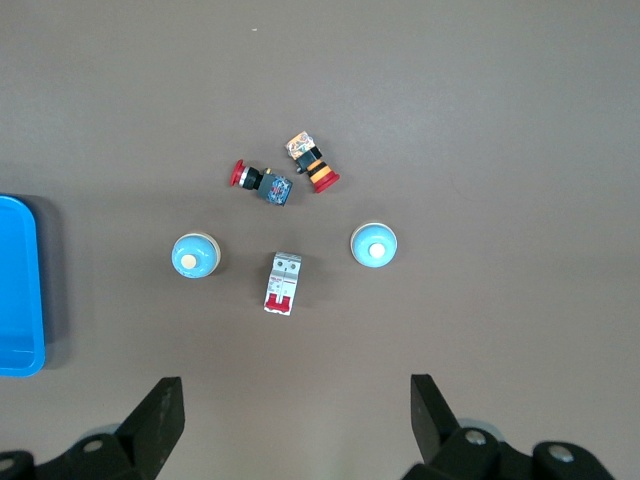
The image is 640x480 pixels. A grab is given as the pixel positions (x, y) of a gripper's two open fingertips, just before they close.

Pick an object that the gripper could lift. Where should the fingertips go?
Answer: [[286, 139], [339, 182]]

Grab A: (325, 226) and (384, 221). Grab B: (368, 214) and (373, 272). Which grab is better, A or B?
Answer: B

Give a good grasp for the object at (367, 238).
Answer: [[347, 258], [398, 228]]

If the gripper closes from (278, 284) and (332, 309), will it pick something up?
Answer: No

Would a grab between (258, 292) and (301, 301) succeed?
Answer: Yes

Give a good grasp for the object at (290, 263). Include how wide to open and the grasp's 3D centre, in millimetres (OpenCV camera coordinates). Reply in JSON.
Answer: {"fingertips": [[263, 275], [304, 284]], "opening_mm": 56, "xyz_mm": [-52, 52, 522]}

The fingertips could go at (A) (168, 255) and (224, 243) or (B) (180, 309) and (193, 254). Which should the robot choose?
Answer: A

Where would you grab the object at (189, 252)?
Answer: [[177, 231], [217, 275]]

